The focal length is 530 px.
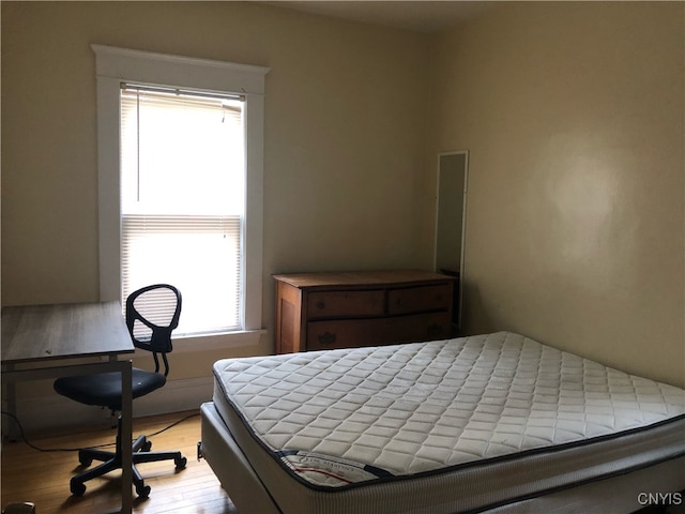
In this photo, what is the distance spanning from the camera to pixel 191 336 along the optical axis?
11.2 ft

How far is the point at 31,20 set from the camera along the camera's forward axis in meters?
2.91

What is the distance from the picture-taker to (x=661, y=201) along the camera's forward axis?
2496mm

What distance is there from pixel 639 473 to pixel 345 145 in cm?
267

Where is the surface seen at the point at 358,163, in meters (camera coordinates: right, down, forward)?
(0.11, -0.68, 3.88)

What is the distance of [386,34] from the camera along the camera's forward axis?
12.8 ft

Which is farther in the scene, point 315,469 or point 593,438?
point 593,438

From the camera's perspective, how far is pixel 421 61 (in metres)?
4.04

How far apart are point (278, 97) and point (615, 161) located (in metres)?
2.10

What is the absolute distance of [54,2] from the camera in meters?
2.96

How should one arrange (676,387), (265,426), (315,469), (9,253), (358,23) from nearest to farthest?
(315,469)
(265,426)
(676,387)
(9,253)
(358,23)

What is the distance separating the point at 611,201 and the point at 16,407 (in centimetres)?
344

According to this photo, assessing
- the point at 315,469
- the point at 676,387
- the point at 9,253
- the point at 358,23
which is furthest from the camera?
the point at 358,23

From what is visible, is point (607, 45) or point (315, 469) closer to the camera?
point (315, 469)

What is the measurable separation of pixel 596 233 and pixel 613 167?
0.35 metres

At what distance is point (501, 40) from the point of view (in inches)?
134

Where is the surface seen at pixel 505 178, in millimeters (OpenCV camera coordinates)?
(1045, -503, 3404)

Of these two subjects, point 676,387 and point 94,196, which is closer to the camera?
point 676,387

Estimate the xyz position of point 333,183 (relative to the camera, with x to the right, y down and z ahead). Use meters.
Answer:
(-0.07, -0.52, 3.81)

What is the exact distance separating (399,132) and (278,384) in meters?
2.37

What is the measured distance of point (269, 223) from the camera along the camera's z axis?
3.62m

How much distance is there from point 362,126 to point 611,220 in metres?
1.85

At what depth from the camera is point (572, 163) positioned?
2.95 meters
